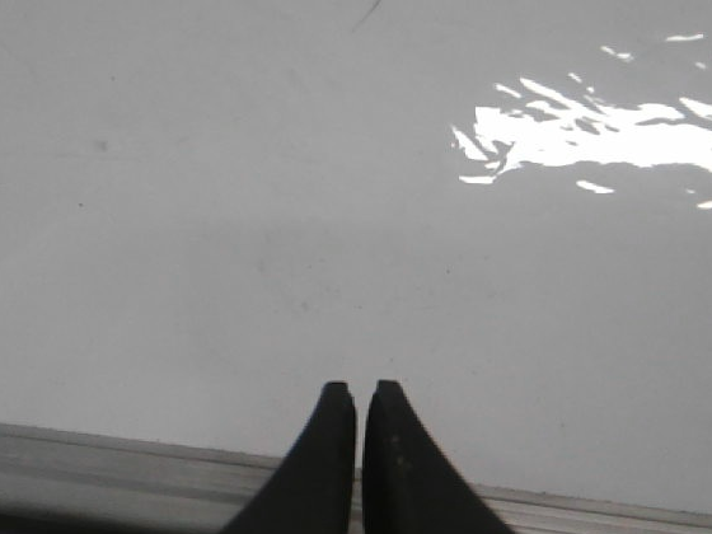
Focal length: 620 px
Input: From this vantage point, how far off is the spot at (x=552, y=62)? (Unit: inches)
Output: 7.3in.
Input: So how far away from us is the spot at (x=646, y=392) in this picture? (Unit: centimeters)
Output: 16.6cm.
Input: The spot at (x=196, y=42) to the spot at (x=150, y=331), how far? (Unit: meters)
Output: 0.093m.
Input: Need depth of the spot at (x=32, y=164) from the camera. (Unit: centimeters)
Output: 19.9cm.
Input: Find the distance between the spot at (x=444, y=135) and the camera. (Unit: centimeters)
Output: 18.6cm.
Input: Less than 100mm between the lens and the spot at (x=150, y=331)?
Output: No.
